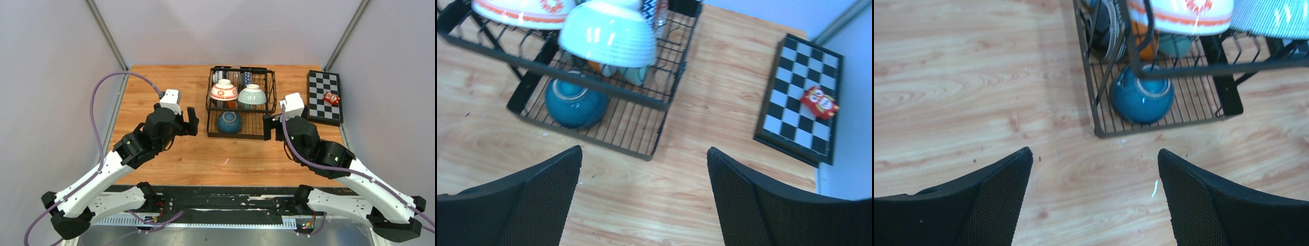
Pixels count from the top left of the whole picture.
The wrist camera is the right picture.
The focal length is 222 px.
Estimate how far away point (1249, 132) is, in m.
0.485
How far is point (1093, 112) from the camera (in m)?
0.405
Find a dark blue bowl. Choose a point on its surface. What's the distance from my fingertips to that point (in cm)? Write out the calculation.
Where the fingertips would meet: at (1094, 153), depth: about 14.9 cm
Dark blue bowl: at (1141, 97), depth: about 37.3 cm
Ahead = object depth - fingertip depth = 37.3 - 14.9 = 22.4 cm
Right of the fingertips: about 7.9 cm
Down from the fingertips: about -6.5 cm
Total distance = sqrt(ahead^2 + right^2 + down^2) = sqrt(22.4^2 + 7.9^2 + (-6.5)^2) = 24.6 cm
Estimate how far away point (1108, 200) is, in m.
0.397
